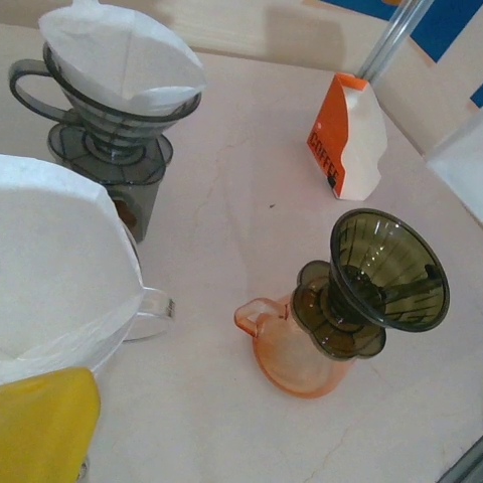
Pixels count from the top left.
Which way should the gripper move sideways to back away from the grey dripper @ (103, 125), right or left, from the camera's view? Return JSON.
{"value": "right"}
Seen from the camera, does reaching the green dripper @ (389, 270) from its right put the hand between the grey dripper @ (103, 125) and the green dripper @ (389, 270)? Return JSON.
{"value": "no"}
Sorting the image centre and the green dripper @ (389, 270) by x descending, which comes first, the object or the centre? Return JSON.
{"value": "the object"}
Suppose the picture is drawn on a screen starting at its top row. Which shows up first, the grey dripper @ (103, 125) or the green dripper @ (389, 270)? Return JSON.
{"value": "the grey dripper"}
